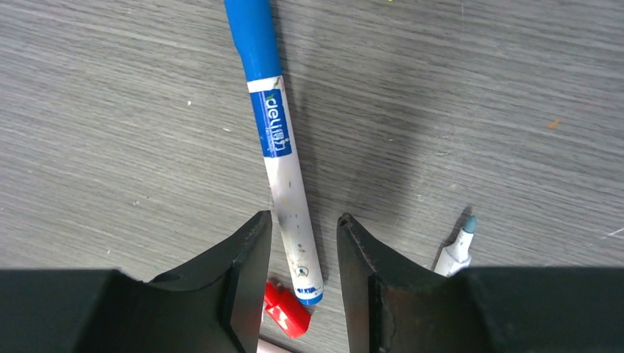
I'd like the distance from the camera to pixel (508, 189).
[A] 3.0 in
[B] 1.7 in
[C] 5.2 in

C

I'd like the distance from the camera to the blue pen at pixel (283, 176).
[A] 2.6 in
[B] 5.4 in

B

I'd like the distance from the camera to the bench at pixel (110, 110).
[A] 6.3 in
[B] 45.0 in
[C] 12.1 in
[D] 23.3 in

A

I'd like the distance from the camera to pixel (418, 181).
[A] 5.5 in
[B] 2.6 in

A

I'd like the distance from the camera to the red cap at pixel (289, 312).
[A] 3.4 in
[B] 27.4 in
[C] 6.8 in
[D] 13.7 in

C

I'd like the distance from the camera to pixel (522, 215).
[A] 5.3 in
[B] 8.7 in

A

